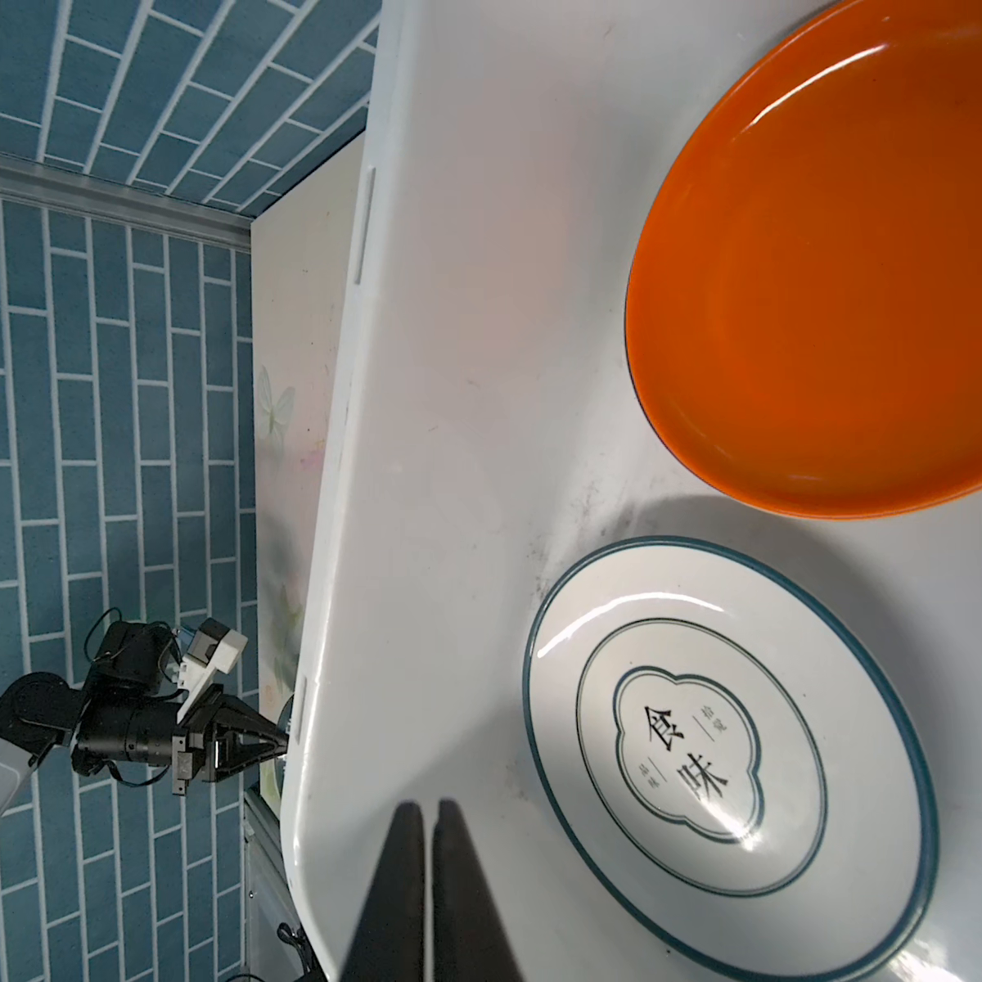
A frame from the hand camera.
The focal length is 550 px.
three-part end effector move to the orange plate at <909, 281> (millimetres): right by 157; up by 71; forward by 123
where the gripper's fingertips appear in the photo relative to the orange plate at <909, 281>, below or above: below
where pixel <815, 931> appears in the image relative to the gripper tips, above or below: below
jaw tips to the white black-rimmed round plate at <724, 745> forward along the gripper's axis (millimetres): 116
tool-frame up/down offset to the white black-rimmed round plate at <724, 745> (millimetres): down by 111
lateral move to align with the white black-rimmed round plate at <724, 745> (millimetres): right by 140
